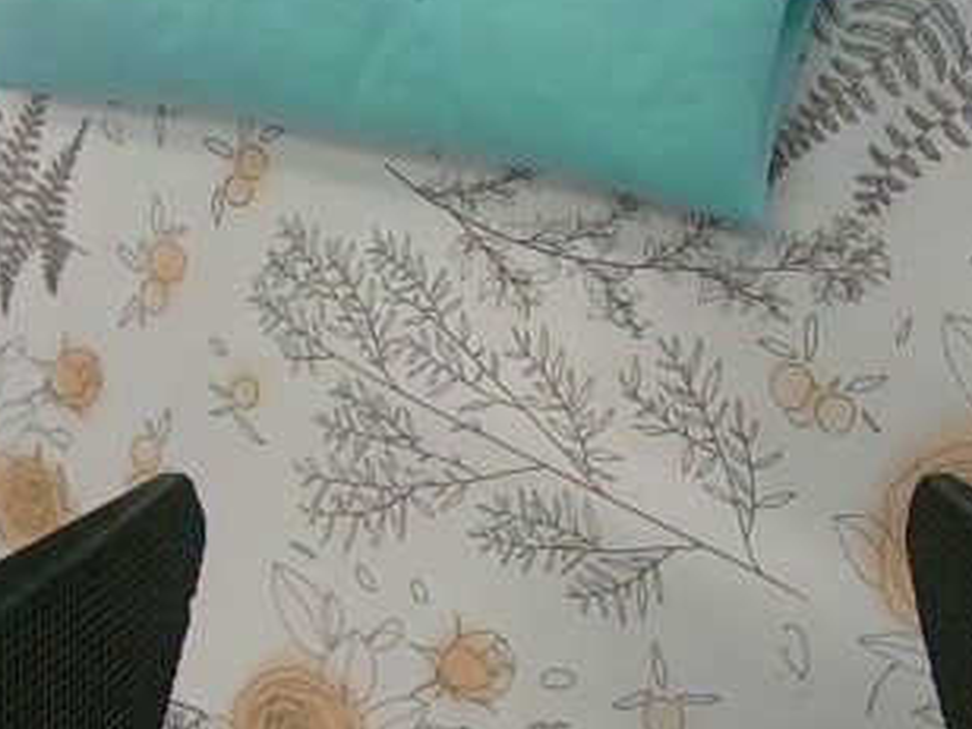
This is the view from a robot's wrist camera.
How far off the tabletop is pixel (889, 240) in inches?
0.0 inches.
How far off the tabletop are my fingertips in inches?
4.6 inches.
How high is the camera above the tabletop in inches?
10.0 inches.
